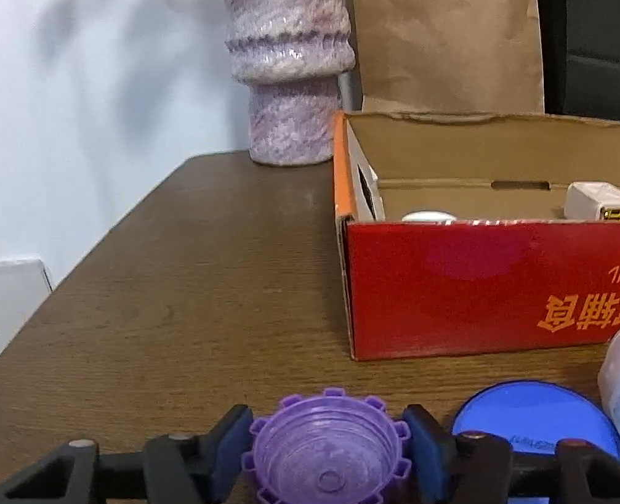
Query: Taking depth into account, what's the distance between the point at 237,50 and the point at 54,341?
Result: 332 mm
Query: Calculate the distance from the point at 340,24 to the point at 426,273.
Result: 347 mm
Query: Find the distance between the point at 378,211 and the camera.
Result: 308 mm
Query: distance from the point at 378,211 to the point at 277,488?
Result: 218 mm
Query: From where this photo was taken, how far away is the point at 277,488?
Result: 121 mm
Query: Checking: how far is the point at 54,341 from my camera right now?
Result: 245 mm
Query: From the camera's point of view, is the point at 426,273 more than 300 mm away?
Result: No
